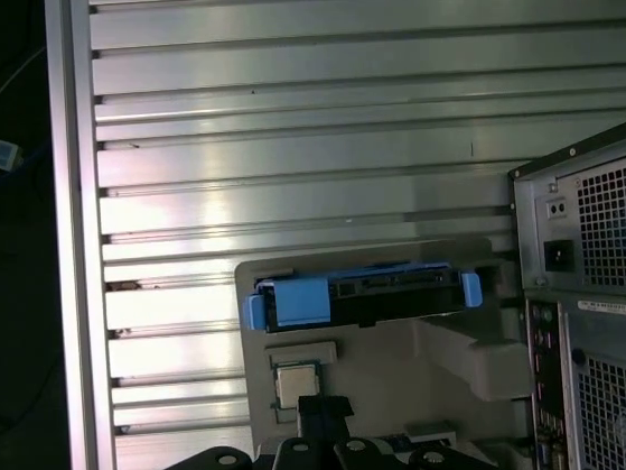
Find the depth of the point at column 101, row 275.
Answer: 365mm
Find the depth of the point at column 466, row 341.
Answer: 258mm
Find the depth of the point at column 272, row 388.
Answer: 357mm
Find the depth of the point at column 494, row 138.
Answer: 396mm
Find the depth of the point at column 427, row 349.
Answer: 357mm
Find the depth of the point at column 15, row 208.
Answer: 1148mm
